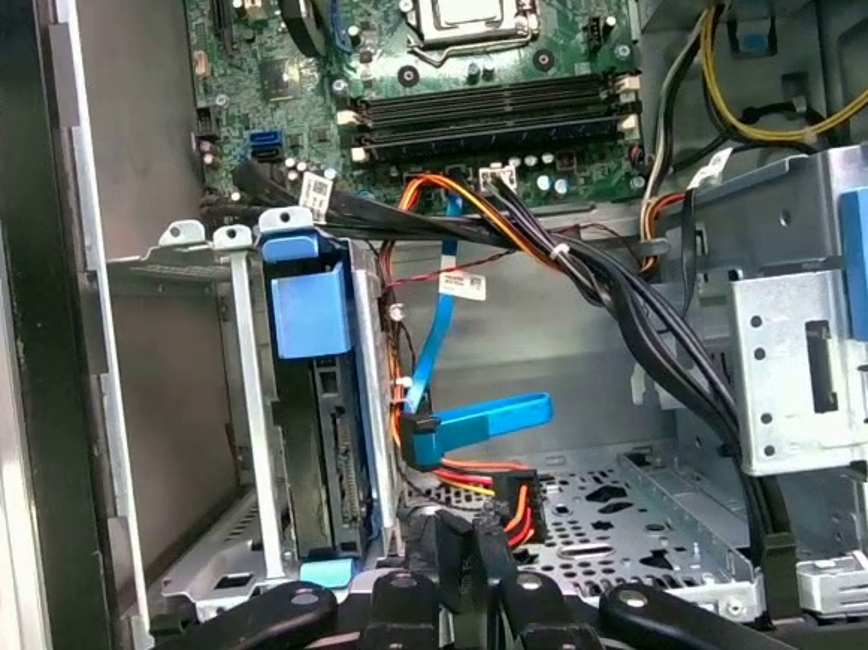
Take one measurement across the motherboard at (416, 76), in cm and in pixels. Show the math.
True span ≈ 24.0 cm
Edge pixels: (194, 76), (637, 76)
Span in the image = 637 - 194 = 443 px
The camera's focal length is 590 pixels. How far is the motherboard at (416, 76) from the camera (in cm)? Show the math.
Distance = focal length × true span / span in the image = 590 × 24.0 / 443 = 32.0 cm
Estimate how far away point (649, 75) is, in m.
0.332
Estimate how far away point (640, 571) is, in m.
0.211
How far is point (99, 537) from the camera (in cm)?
17.6
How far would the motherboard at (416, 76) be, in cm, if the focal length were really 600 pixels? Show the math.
Distance = focal length × true span / span in the image = 600 × 24.0 / 443 = 32.5 cm
